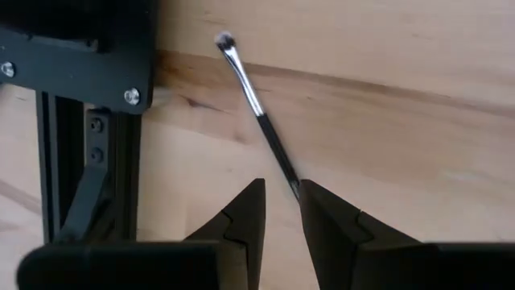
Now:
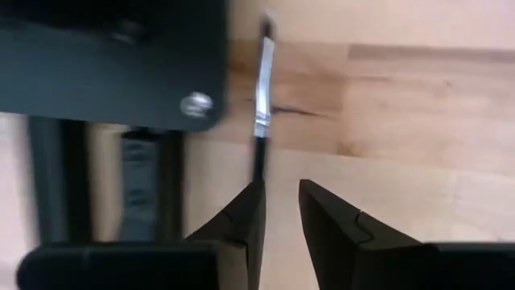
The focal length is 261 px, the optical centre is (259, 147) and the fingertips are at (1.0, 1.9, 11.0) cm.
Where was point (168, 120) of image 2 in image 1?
[116, 104]
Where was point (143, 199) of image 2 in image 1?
[100, 154]
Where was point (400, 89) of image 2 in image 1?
[278, 99]
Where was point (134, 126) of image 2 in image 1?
[99, 107]
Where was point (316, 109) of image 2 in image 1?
[222, 107]
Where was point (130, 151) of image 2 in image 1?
[93, 122]
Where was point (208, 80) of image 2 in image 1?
[141, 80]
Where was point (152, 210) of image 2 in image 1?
[106, 163]
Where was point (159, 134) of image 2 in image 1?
[113, 114]
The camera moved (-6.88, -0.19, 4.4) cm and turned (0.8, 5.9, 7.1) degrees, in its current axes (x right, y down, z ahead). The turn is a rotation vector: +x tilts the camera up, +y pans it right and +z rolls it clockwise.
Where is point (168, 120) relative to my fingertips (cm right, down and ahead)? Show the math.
In image 1: (116, 104)
Lens distortion: small
Corrected for the turn = (116, 104) rotated by (-0.8, -5.9, -7.1) degrees = (75, 126)
Disparity in x = 75 - 168 = -93 px
Pixels from centre = 75 - 259 = -184 px
Depth = (focal length * move right - pixels from centre * move ahead) / disparity = (261 * (-6.88) - (-184) * 4.4) / (-93) = (-1795.68 - (-809.6)) / (-93) = -986.08 / (-93) = 10.6 cm
Right of the camera = (x - centre x) * depth / focal length = (168 - 259) * 10.6 / 261 = -3.7 cm
Down from the camera = (y - centre y) * depth / focal length = (120 - 147) * 10.6 / 261 = -1.1 cm
From the fingertips = (right, down, depth) - fingertips = (-3.7, -1.1, 10.6) - (1.0, 1.9, 11.0) = (-4.7, -3.0, -0.4) cm
Between the fingers? no
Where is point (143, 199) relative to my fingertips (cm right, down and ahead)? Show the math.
In image 1: (100, 154)
Lens distortion: small
Corrected for the turn = (100, 154) rotated by (-0.8, -5.9, -7.1) degrees = (63, 181)
Disparity in x = 63 - 143 = -80 px
Pixels from centre = 63 - 259 = -196 px
Depth = (focal length * move right - pixels from centre * move ahead) / disparity = (261 * (-6.88) - (-196) * 4.4) / (-80) = (-1795.68 - (-862.4)) / (-80) = -933.28 / (-80) = 11.7 cm
Right of the camera = (x - centre x) * depth / focal length = (143 - 259) * 11.7 / 261 = -5.2 cm
Down from the camera = (y - centre y) * depth / focal length = (199 - 147) * 11.7 / 261 = 2.3 cm
From the fingertips = (right, down, depth) - fingertips = (-5.2, 2.3, 11.7) - (1.0, 1.9, 11.0) = (-6.2, 0.4, 0.7) cm
Between the fingers? no
